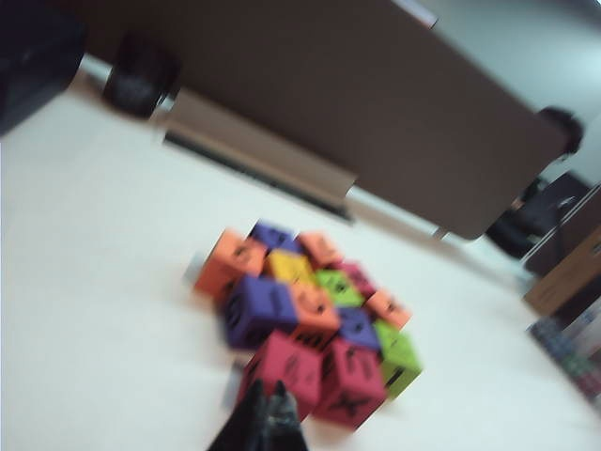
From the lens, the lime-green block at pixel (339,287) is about 49 centimeters away.
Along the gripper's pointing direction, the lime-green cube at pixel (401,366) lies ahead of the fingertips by 26 centimeters.
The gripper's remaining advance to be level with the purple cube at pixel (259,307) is 24 centimeters.
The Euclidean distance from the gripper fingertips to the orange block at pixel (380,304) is 43 centimeters.
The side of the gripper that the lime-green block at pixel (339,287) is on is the right.
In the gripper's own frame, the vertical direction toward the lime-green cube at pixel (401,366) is down.
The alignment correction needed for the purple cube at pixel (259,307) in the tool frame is 4 centimeters left and 17 centimeters down.
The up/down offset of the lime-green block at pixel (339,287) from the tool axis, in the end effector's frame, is 22 centimeters down.
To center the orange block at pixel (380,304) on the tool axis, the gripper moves 9 centimeters right and 25 centimeters down.
